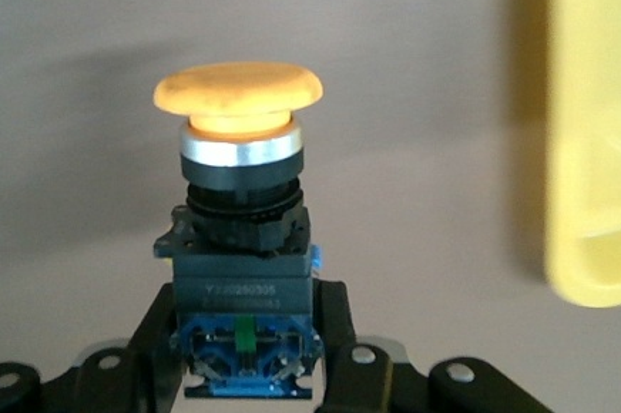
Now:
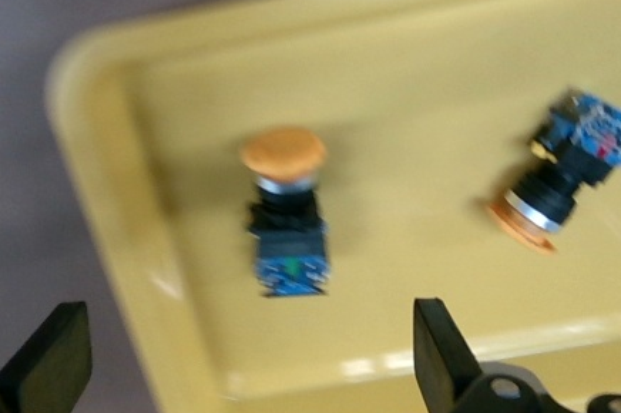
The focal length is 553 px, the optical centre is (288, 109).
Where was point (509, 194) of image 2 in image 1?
out of view
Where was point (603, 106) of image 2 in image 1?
out of view
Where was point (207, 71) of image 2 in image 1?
out of view
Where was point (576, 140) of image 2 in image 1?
out of view
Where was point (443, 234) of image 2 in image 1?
out of view
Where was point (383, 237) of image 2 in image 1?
out of view
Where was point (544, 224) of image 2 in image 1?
out of view
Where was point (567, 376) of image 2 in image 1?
out of view
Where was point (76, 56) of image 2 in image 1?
out of view
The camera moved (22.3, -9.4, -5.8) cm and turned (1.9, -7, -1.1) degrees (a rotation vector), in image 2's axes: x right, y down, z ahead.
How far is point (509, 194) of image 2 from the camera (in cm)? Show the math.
Match in image 1: out of view, so can't triangulate
Depth: about 27.3 cm
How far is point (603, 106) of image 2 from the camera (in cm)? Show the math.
Match in image 1: out of view, so can't triangulate
Depth: about 25.4 cm
